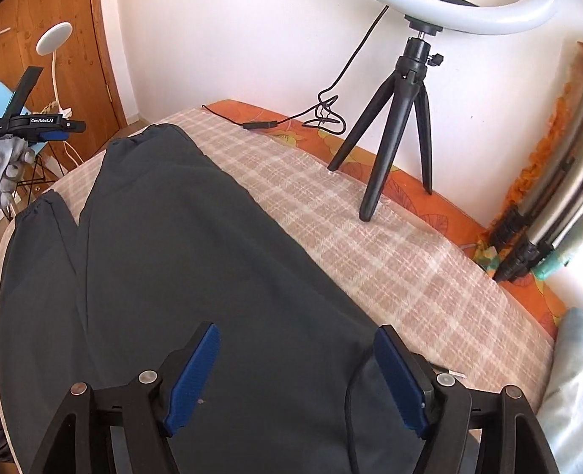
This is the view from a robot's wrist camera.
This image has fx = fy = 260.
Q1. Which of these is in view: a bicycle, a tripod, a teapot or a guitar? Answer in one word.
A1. Tripod

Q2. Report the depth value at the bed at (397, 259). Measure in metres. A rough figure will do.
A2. 0.24 m.

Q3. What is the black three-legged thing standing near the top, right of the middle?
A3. It is a small black tripod holding up a white ring-shaped object.

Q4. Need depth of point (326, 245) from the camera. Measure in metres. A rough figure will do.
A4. I'd say 0.25 m.

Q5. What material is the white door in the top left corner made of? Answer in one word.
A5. Brown

